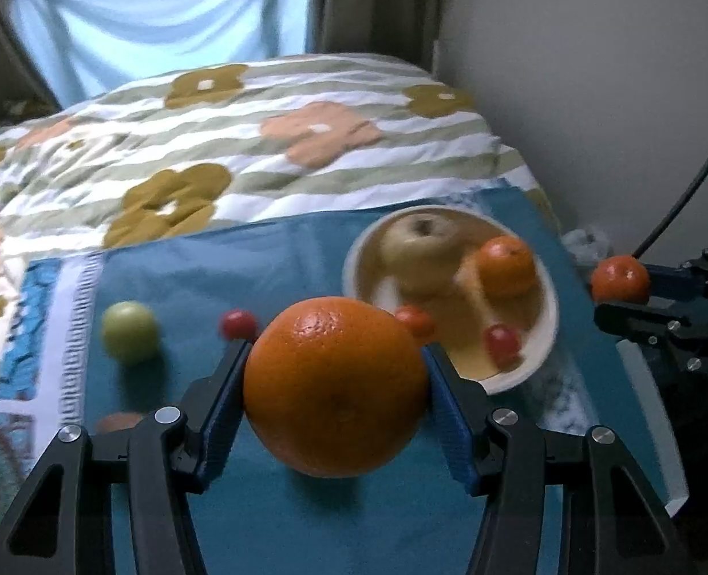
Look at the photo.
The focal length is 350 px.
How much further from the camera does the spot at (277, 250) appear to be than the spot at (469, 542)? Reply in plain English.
The difference in camera distance, the spot at (277, 250) minus the spot at (469, 542), is 144 mm.

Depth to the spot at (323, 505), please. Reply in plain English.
From the look of it, the spot at (323, 505) is 222 mm from the camera.

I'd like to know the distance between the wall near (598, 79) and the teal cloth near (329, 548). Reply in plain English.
The Euclidean distance from the wall near (598, 79) to the teal cloth near (329, 548) measures 1015 mm.

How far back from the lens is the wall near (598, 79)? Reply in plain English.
The estimated depth of the wall near (598, 79) from the camera is 600 mm.

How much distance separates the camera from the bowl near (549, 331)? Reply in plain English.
The bowl near (549, 331) has a depth from the camera of 280 mm.

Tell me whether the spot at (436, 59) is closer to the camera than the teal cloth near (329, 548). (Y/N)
N.

